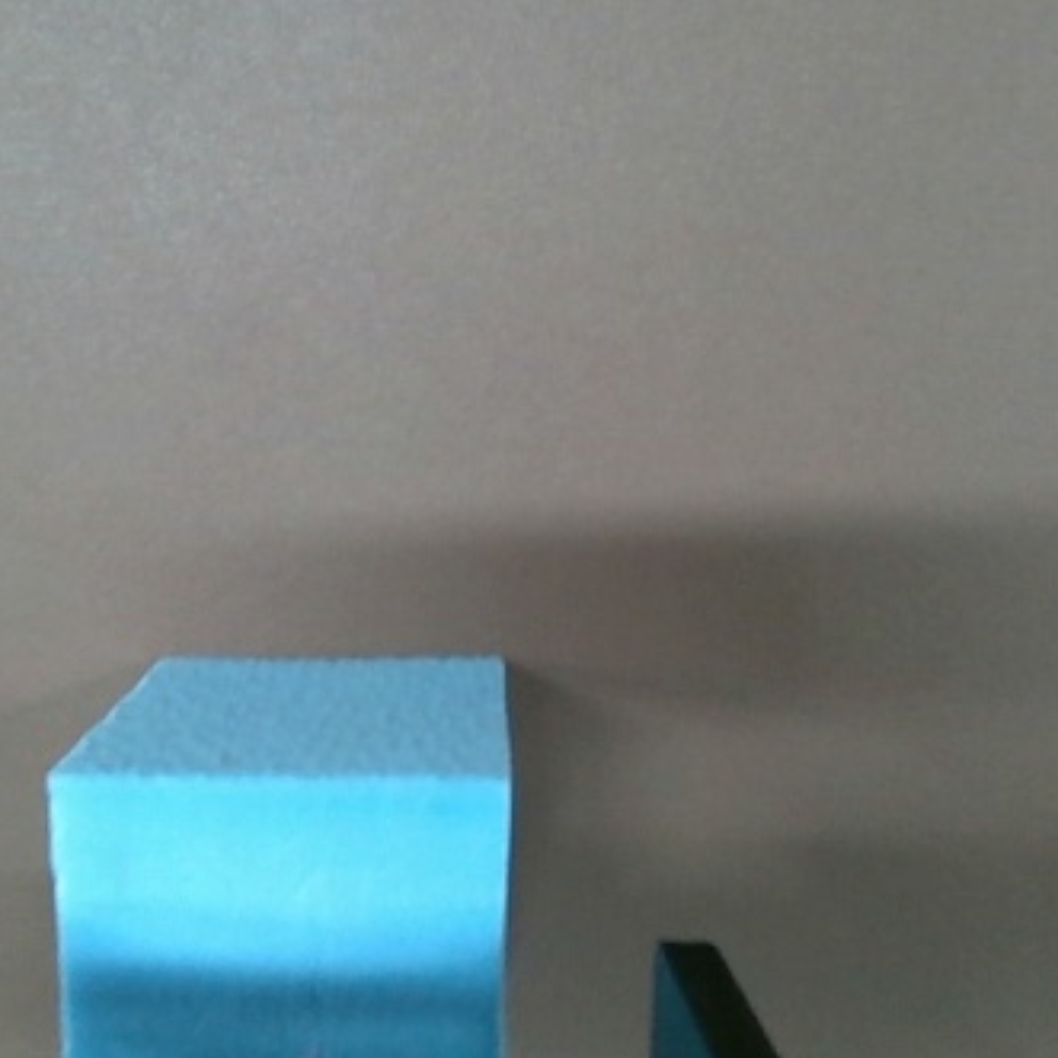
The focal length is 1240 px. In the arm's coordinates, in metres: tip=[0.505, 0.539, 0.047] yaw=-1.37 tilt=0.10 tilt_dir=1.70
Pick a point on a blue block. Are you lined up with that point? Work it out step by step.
Blue block: pixel (279, 829)
Going straight down, the gripper lands at: (300, 966)
Offset right in the image ~ 0.001 m
Offset up in the image ~ 0.024 m
Image right, in the arm's axes = (cos(yaw), sin(yaw)) = (cos(-1.37), sin(-1.37)) = (0.199, -0.980)
Image up, in the arm's axes = (-sin(yaw), cos(yaw)) = (0.980, 0.199)
Move = offset right * image right + offset up * image up = 0.001 * (0.199, -0.980) + 0.024 * (0.980, 0.199) = (0.024, 0.004) m
Target = tip + move = (0.505, 0.539) + (0.024, 0.004) = (0.529, 0.543) m
Distance to move = sqrt(0.024**2 + 0.004**2) = 0.024 m
Lined up (within 0.02 m)? 0.024 >= 0.02, so no
